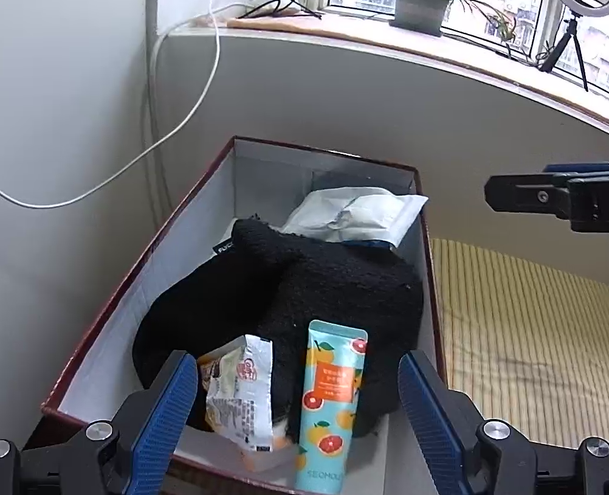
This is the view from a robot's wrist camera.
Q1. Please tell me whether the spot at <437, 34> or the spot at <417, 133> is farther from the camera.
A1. spot at <437, 34>

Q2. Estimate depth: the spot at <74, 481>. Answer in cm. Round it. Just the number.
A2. 5

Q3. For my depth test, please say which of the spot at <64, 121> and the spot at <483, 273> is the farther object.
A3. spot at <483, 273>

